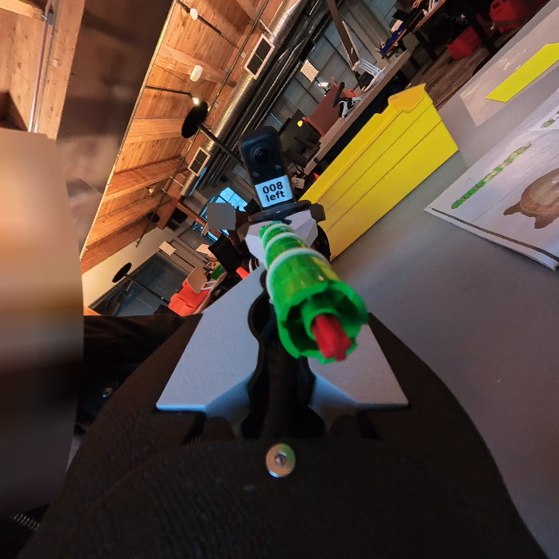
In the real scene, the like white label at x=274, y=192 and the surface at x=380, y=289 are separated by 17.1 centimeters, point to point.
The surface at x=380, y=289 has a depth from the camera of 29.6 centimeters.
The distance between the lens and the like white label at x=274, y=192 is 30.2 centimeters.
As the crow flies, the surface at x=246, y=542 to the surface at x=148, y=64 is 362.9 centimeters.
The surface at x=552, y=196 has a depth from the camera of 18.8 centimeters.
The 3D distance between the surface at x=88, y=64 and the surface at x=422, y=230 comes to 356.0 centimeters.
